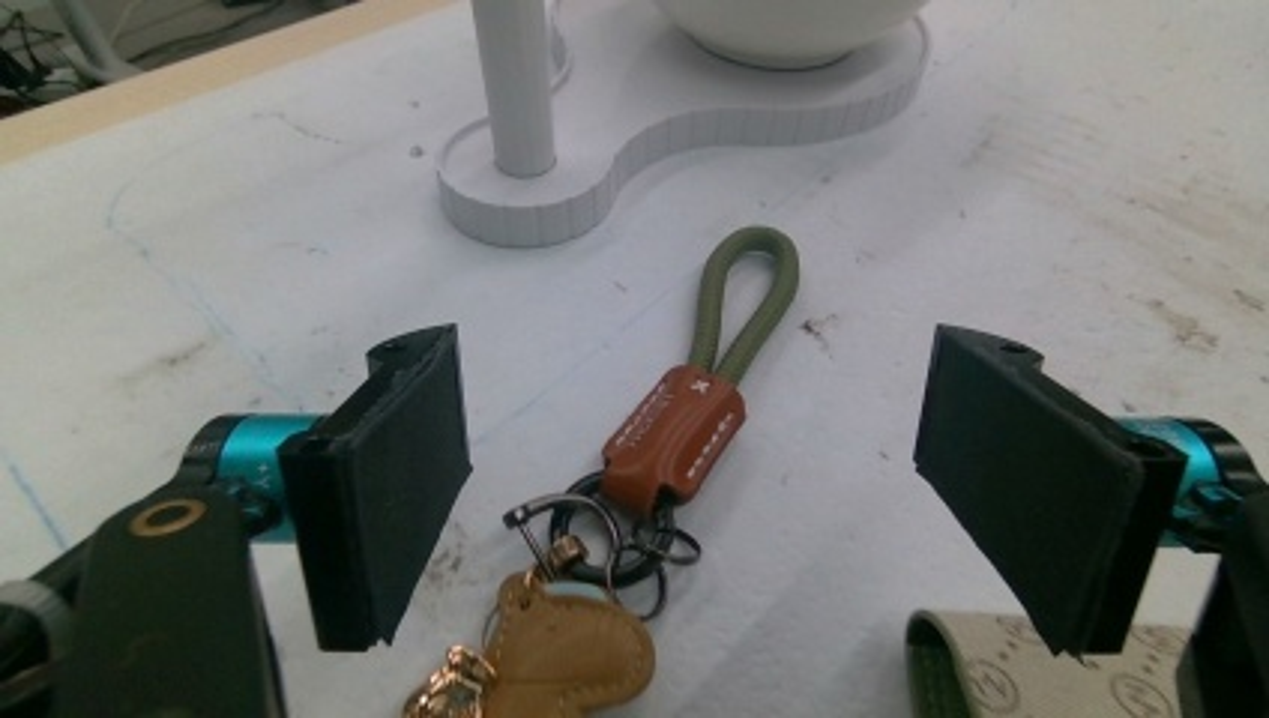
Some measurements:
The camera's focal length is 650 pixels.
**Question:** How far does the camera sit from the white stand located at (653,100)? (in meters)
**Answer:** ~0.24 meters

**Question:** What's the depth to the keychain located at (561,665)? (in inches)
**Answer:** ~5 inches

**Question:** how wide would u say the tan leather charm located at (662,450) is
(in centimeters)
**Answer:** ~2 centimeters

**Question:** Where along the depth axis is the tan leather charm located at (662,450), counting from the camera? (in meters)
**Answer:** ~0.15 meters

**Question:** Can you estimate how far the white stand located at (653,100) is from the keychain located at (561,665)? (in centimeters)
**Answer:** ~20 centimeters

